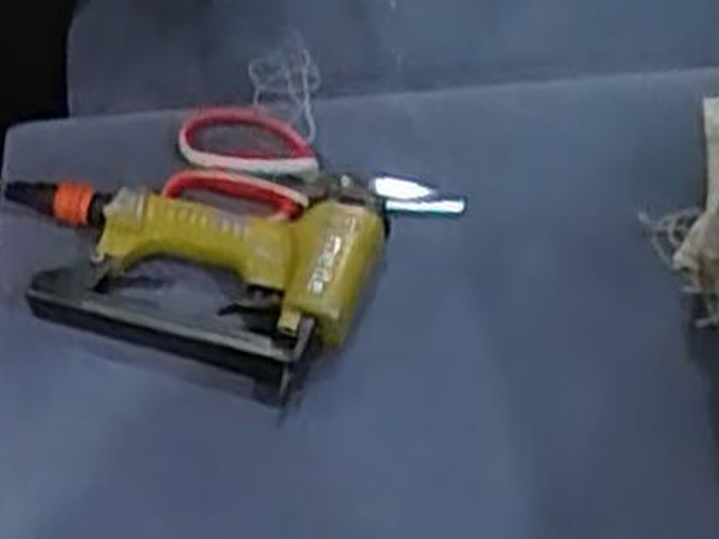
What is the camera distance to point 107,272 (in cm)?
85.4

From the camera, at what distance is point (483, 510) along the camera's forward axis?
0.737 m

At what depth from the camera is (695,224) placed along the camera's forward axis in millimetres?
818

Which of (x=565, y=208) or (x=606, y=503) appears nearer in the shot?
(x=606, y=503)

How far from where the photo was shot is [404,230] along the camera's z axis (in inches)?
34.68

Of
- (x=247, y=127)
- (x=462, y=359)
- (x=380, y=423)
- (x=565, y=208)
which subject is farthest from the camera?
(x=565, y=208)

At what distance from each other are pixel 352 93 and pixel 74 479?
326 millimetres

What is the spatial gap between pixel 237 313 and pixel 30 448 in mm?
155

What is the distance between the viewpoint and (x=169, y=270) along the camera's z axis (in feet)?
2.800

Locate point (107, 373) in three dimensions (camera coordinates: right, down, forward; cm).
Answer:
(-15.6, 6.4, 82.5)

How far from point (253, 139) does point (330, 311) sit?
178 mm

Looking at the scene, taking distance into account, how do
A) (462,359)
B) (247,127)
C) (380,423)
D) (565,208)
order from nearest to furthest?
(380,423), (462,359), (247,127), (565,208)

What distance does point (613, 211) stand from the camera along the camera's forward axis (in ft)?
3.565

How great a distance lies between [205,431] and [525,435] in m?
0.190

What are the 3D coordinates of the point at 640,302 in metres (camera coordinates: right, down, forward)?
(0.175, 0.021, 0.861)

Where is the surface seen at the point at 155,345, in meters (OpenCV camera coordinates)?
(-0.124, 0.046, 0.813)

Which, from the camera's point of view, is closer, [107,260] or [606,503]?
[606,503]

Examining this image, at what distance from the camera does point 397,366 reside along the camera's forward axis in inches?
32.60

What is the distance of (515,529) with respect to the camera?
2.413ft

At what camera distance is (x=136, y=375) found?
2.693ft

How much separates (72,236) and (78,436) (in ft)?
0.451

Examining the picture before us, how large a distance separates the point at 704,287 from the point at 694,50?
0.347 metres

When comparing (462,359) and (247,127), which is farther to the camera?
(247,127)
